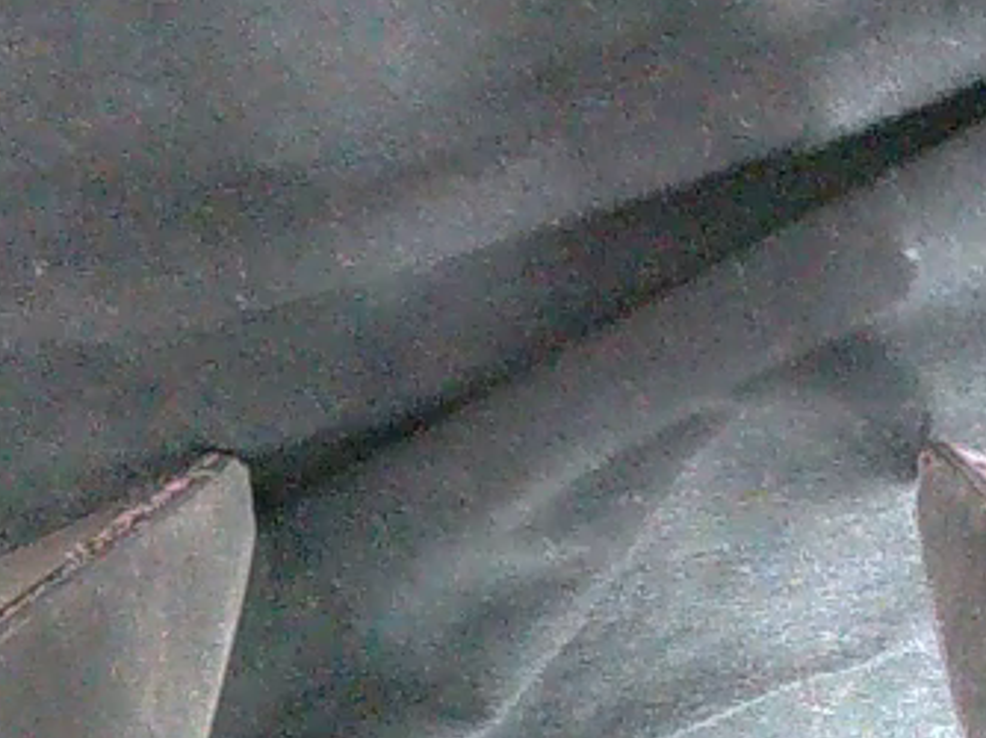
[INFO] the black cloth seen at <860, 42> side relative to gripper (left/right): right
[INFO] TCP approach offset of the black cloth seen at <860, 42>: 1.8 cm
